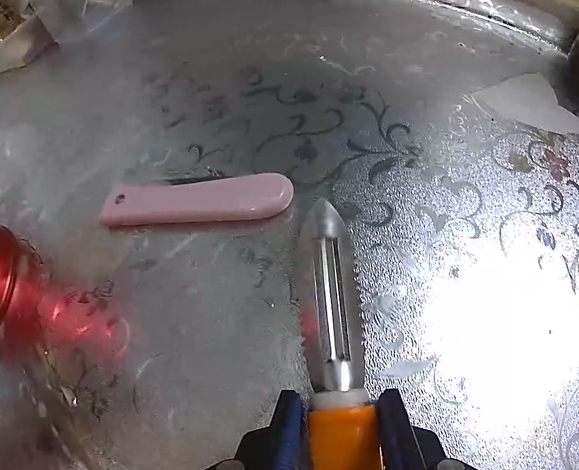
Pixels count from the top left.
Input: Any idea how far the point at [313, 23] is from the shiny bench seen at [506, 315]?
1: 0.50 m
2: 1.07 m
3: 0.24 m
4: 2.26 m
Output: 3
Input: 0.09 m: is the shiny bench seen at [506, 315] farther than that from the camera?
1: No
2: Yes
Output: 2
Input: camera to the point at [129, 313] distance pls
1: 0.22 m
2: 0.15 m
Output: 2
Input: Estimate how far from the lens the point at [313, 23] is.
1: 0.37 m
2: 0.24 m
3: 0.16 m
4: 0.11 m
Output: 2
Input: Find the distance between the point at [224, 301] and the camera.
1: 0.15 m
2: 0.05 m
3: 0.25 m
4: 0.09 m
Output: 1
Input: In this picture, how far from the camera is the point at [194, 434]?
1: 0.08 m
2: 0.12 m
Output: 2
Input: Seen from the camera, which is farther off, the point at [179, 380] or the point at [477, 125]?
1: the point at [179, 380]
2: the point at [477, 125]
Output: 2
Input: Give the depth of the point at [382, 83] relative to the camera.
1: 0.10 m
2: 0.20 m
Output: 2
